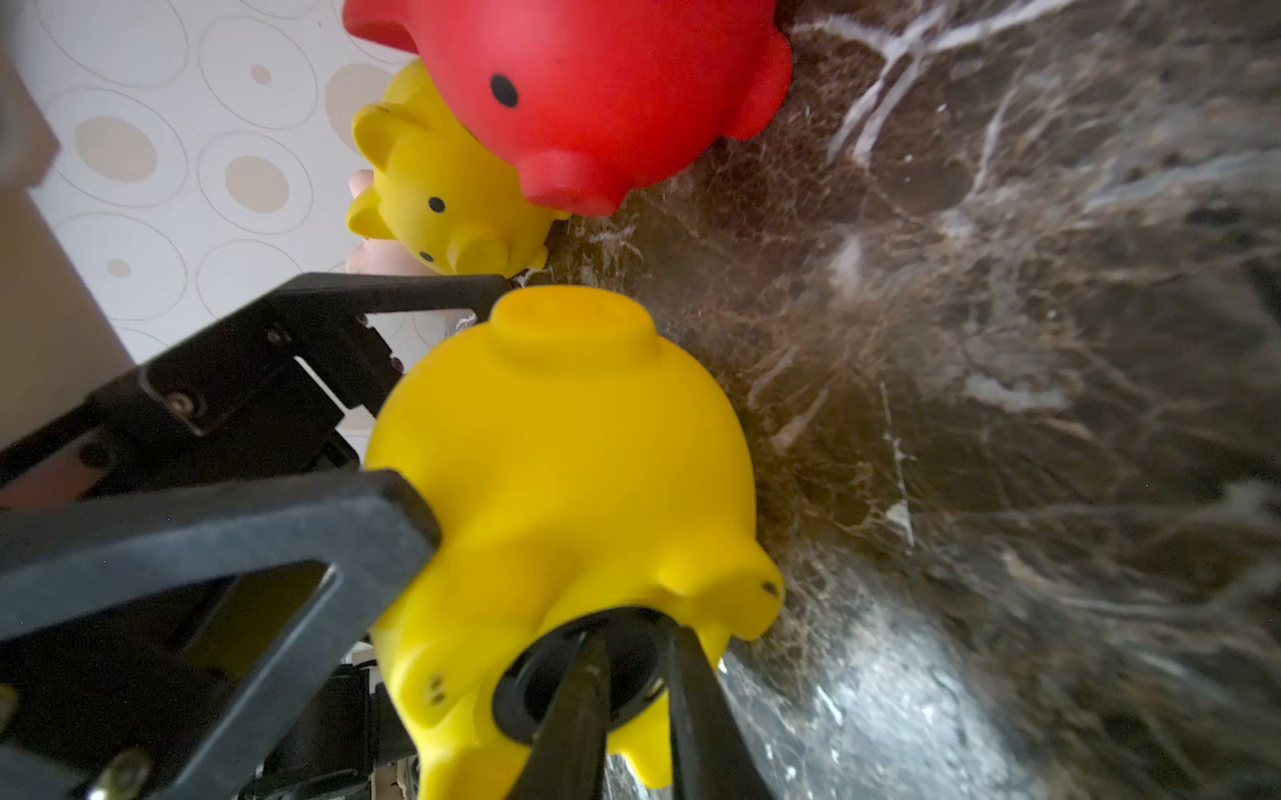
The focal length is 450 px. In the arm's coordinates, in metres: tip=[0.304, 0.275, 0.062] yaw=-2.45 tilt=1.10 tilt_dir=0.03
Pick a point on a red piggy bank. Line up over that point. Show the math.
Red piggy bank: pixel (594, 90)
Going straight down, the gripper lands at: (640, 653)
Offset right in the image ≈ -0.004 m
Offset up in the image ≈ 0.119 m
Image right, in the arm's axes = (cos(yaw), sin(yaw)) = (cos(-2.45), sin(-2.45)) = (-0.770, -0.638)
Image up, in the arm's axes = (-sin(yaw), cos(yaw)) = (0.638, -0.770)
Move = offset right × image right + offset up × image up = -0.004 × (-0.770, -0.638) + 0.119 × (0.638, -0.770) = (0.079, -0.089) m
Target = tip + move = (0.304, 0.275) + (0.079, -0.089) = (0.383, 0.186) m
Distance to move = √(0.079² + (-0.089)²) = 0.119 m
Lined up before moving (within 0.02 m)? 0.119 ≥ 0.02, so no
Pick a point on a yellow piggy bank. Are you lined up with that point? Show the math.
Yellow piggy bank: pixel (442, 201)
Going straight down, the gripper lands at: (640, 653)
Offset right in the image ≈ -0.141 m
Offset up in the image ≈ 0.153 m
Image right, in the arm's axes = (cos(yaw), sin(yaw)) = (cos(-2.45), sin(-2.45)) = (-0.770, -0.638)
Image up, in the arm's axes = (-sin(yaw), cos(yaw)) = (0.638, -0.770)
Move = offset right × image right + offset up × image up = -0.141 × (-0.770, -0.638) + 0.153 × (0.638, -0.770) = (0.206, -0.028) m
Target = tip + move = (0.304, 0.275) + (0.206, -0.028) = (0.510, 0.247) m
Distance to move = √(0.206² + (-0.028)²) = 0.208 m
Lined up (within 0.02 m)? 0.208 ≥ 0.02, so no
